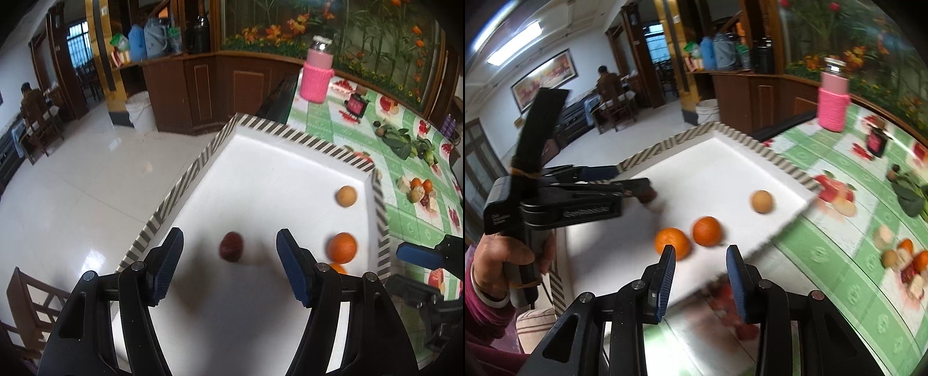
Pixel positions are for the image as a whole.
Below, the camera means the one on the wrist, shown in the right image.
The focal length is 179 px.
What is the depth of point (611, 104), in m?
2.411
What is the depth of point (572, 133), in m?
3.118
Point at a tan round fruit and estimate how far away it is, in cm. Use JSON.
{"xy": [761, 201], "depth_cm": 18.9}
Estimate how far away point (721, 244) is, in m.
0.186
